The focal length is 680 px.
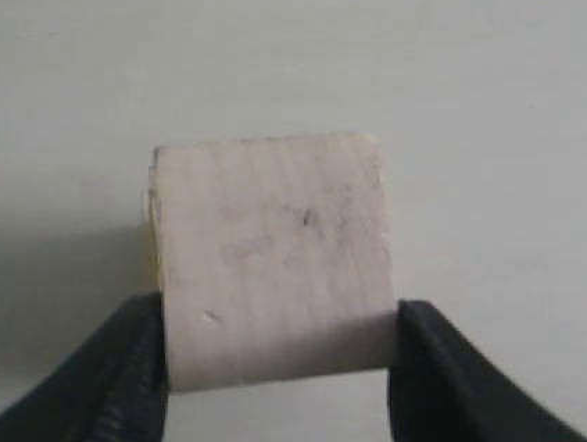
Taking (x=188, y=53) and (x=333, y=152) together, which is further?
(x=188, y=53)

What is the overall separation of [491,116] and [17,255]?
282 mm

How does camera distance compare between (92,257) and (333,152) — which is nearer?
(333,152)

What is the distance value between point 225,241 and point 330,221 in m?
0.018

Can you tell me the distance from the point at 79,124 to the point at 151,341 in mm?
302

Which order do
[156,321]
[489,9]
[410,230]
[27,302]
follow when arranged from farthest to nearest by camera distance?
[489,9] → [410,230] → [27,302] → [156,321]

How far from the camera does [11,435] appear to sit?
0.074 metres

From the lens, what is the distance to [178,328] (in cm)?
10.7

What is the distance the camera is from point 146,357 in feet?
0.334

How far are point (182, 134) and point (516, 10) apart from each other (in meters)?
0.225

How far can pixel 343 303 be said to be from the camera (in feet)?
0.364

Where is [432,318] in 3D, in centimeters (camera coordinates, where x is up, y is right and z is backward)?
(-1.5, 2.1, -10.7)

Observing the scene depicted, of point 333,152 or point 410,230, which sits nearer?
point 333,152

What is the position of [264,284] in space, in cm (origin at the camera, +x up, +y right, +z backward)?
(-1.0, -0.5, -11.0)

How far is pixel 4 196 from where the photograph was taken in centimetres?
36.8

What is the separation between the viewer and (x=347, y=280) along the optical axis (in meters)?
0.112

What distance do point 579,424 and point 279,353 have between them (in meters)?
0.329

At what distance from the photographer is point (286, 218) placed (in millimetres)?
112

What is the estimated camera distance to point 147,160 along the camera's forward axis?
1.250 feet

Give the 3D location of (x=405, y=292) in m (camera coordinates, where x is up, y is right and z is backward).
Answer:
(-0.039, 0.062, -0.384)

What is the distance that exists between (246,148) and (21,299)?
0.284 metres

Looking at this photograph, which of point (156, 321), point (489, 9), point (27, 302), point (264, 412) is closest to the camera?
point (264, 412)

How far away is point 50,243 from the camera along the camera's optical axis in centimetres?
36.6
